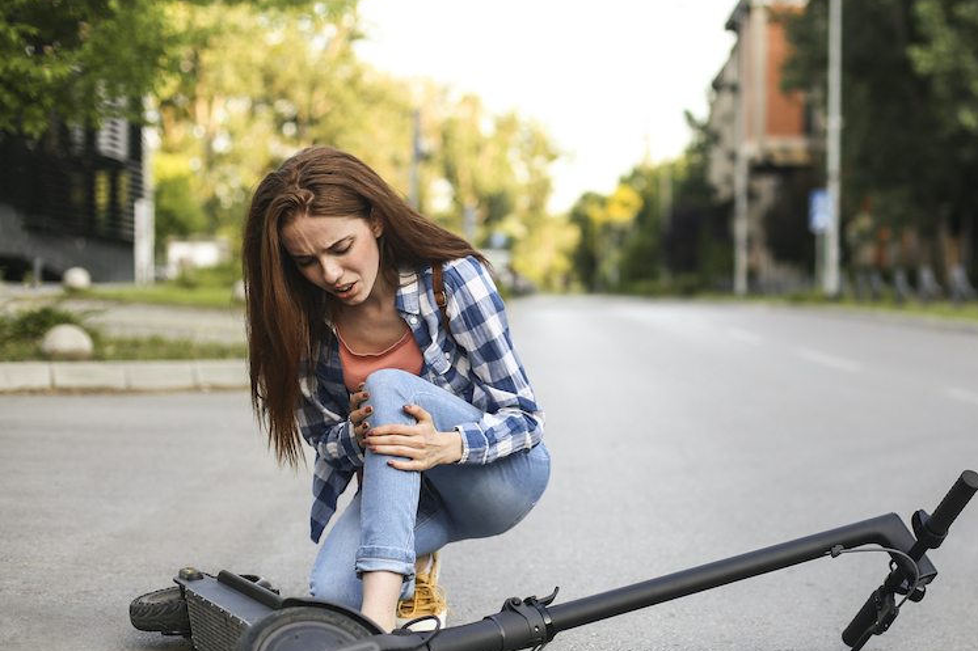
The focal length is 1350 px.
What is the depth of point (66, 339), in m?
9.984
